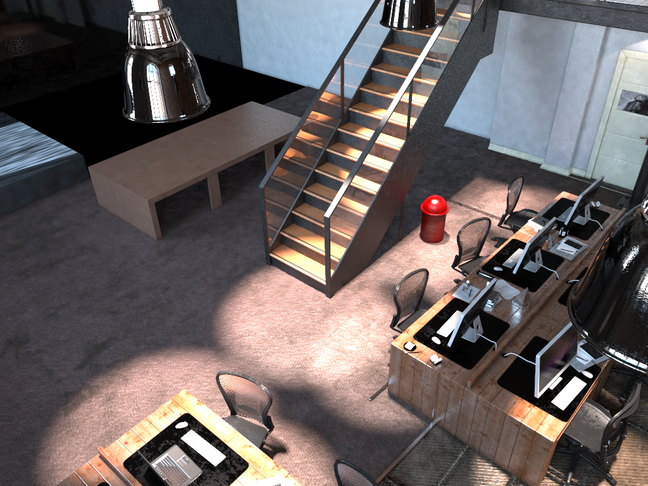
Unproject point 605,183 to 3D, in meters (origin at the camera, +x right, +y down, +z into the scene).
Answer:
(4.90, -1.03, 9.77)

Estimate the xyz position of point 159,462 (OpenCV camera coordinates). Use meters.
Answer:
(-1.37, 1.82, 4.66)

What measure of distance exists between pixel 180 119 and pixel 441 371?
3745 millimetres

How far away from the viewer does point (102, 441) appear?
5719 millimetres

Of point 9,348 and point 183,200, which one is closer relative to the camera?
point 9,348

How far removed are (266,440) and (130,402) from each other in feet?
5.29

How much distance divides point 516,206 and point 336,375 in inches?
184

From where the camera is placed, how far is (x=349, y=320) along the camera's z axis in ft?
23.3

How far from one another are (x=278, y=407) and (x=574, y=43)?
732cm

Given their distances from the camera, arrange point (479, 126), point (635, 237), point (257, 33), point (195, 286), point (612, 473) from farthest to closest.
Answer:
1. point (257, 33)
2. point (479, 126)
3. point (195, 286)
4. point (612, 473)
5. point (635, 237)

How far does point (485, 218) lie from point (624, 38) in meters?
4.15

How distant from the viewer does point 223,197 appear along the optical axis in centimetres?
964

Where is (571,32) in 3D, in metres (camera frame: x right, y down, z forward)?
(4.00, -3.41, 9.08)

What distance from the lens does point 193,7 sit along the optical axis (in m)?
13.4

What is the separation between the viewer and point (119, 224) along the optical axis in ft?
29.6

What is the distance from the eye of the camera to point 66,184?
1000 cm

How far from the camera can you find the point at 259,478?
456cm

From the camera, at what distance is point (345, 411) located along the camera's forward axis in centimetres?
596

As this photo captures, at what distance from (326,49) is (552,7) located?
6.28 meters

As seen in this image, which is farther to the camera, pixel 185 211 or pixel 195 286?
pixel 185 211

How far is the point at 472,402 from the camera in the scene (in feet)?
17.3

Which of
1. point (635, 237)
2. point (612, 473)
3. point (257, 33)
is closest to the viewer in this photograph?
point (635, 237)

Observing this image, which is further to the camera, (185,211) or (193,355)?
(185,211)
